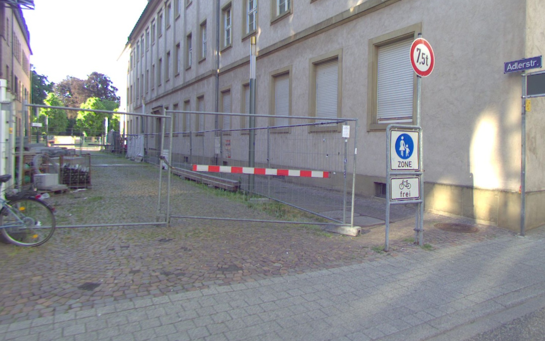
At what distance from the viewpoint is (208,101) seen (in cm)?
2012

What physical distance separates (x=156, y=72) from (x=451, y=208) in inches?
1136

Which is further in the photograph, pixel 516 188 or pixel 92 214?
pixel 92 214

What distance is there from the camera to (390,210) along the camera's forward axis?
847 centimetres

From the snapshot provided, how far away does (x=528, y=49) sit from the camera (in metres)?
6.33

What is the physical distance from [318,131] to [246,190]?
2.95 metres

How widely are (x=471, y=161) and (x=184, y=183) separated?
897cm

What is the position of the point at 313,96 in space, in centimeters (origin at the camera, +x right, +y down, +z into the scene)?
(137, -238, 1209)

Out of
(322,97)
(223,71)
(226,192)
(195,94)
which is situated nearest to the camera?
(226,192)

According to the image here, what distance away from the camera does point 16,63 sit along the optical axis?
3562cm

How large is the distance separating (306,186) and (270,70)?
4956mm

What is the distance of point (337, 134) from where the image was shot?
1101 centimetres

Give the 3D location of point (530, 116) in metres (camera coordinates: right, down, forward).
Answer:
(4.62, -0.93, 6.51)

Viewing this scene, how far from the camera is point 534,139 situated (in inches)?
263

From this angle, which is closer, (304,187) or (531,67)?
(531,67)

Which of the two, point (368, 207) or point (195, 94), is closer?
point (368, 207)

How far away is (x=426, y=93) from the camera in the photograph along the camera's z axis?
8.27m

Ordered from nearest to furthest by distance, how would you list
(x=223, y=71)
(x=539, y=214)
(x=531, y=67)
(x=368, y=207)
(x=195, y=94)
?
1. (x=531, y=67)
2. (x=539, y=214)
3. (x=368, y=207)
4. (x=223, y=71)
5. (x=195, y=94)

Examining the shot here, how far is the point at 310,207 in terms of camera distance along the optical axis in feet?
28.8

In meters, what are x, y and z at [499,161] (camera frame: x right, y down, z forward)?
(4.31, -0.16, 6.94)

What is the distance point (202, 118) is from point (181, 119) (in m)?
3.91

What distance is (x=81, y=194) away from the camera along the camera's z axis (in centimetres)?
991

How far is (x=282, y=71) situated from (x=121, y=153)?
88.1ft
